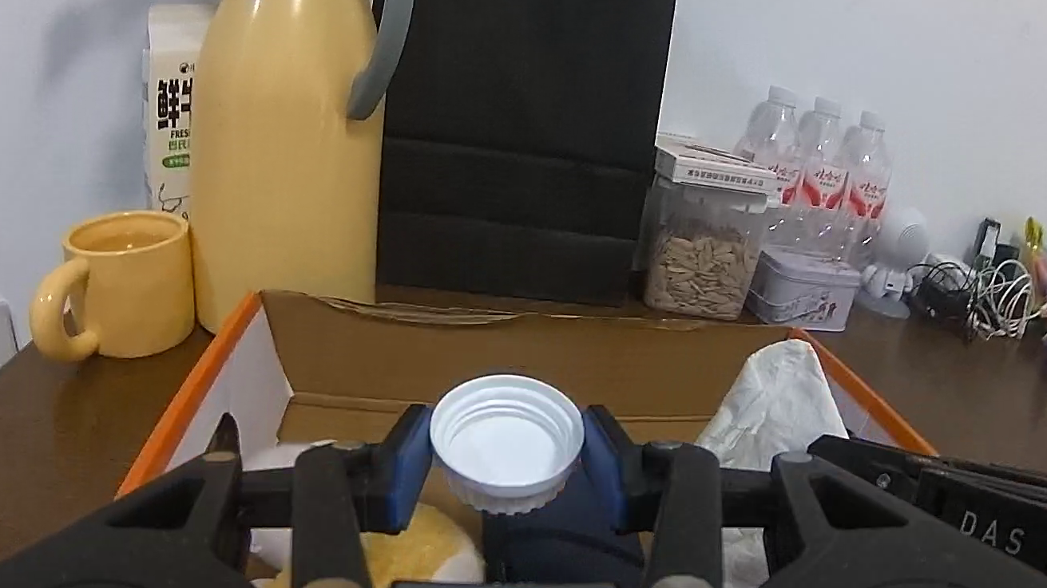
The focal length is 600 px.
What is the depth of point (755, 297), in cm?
55.5
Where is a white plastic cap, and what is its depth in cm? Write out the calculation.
Pixel: (507, 432)
Endpoints: (432, 444), (582, 444)
Span in pixels = 582 - 432 = 150 px
Real span ~ 3.4 cm
Depth = focal length * real span / span in pixels = 600 * 3.4 / 150 = 13.6 cm
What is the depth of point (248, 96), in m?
0.330
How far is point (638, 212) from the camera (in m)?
0.513
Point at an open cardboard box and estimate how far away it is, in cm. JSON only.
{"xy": [513, 355], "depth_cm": 33.6}
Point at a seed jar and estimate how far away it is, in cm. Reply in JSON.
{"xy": [703, 234], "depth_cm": 51.4}
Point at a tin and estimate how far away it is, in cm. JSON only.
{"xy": [800, 286], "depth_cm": 52.4}
